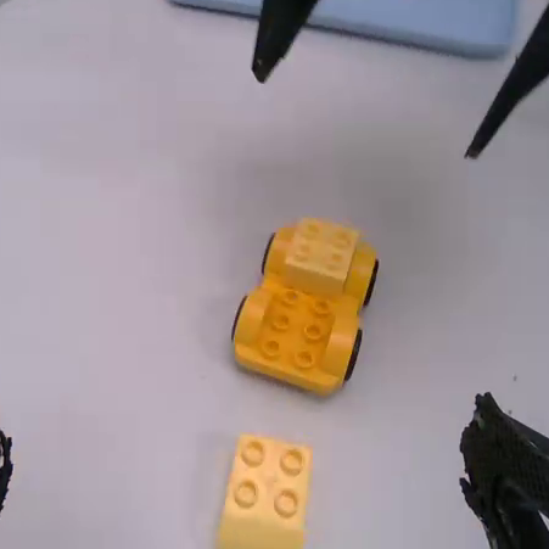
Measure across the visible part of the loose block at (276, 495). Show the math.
True size ≈ 3.1 cm
Endpoints: (226, 490), (306, 499)
Apparent size = √((306 − 226)² + (499 − 490)²) = 81 px
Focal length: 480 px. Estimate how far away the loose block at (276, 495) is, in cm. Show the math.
Depth = focal length × true size / apparent size = 480 × 3.1 / 81 = 18.4 cm
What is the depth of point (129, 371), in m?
0.241
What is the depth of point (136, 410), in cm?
22.8
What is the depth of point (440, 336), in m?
0.250
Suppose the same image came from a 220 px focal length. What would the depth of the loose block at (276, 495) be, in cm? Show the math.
Depth = focal length × true size / apparent size = 220 × 3.1 / 81 = 8.4 cm
